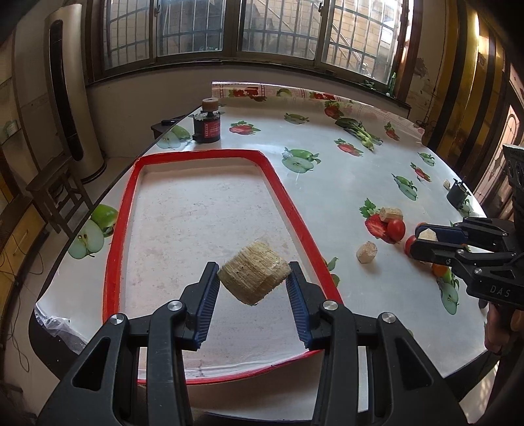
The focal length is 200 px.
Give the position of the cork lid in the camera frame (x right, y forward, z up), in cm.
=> (-8.2, 34.8, 21.7)
